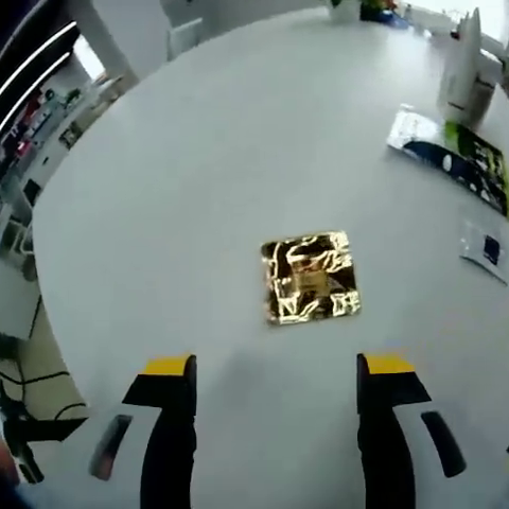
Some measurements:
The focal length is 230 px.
(1) Could you tell me the width of the gold foil packet at (x=310, y=269)? Use a full sentence.
Solution: The gold foil packet at (x=310, y=269) has a width of 0.061 meters.
(2) From this vantage point, how far off is the gold foil packet at (x=310, y=269)? Use a full sentence.
Solution: The gold foil packet at (x=310, y=269) sits 0.156 meters from the camera.
